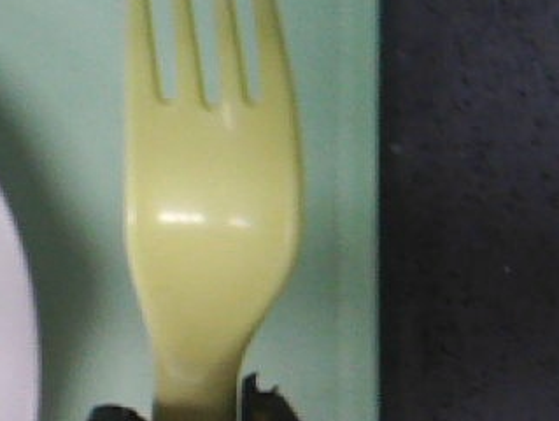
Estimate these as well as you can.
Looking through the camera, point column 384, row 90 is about 252 mm away.
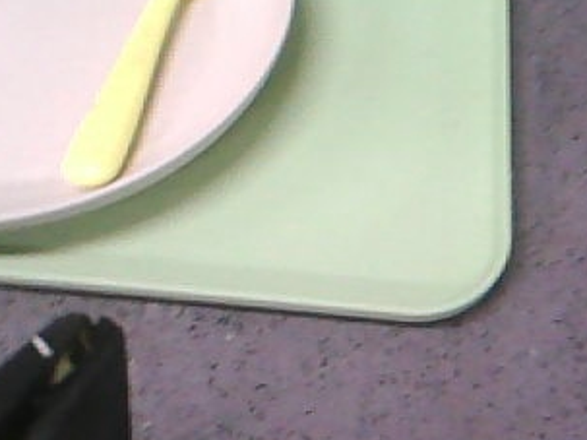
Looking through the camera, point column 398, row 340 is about 329 mm away.
